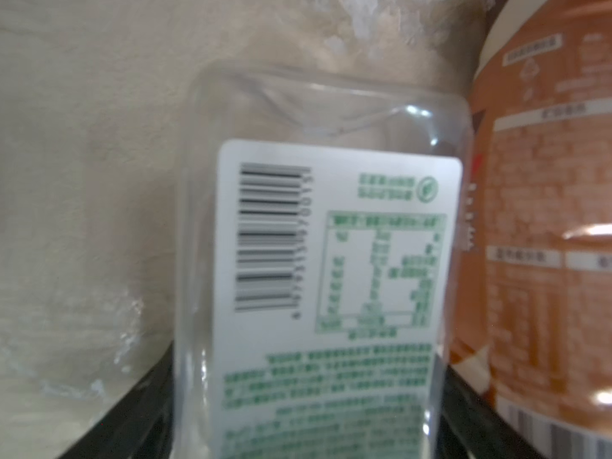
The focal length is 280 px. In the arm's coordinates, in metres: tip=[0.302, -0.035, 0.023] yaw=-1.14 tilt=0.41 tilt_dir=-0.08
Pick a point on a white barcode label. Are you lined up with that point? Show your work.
White barcode label: pixel (560, 440)
Spot straight below the gripper: (291, 339)
Offset right in the image ≈ 0.049 m
Offset up in the image ≈ 0.004 m
Image right, in the arm's axes = (cos(yaw), sin(yaw)) = (cos(-1.14), sin(-1.14)) = (0.418, -0.909)
Image up, in the arm's axes = (-sin(yaw), cos(yaw)) = (0.909, 0.418)
Move = offset right * image right + offset up * image up = 0.049 * (0.418, -0.909) + 0.004 * (0.909, 0.418) = (0.024, -0.043) m
Goal = tip + move = (0.302, -0.035) + (0.024, -0.043) = (0.326, -0.078) m
Length of the move = sqrt(0.024^2 + (-0.043)^2) = 0.049 m
Lined up (within 0.02 m)? 0.049 >= 0.02, so no
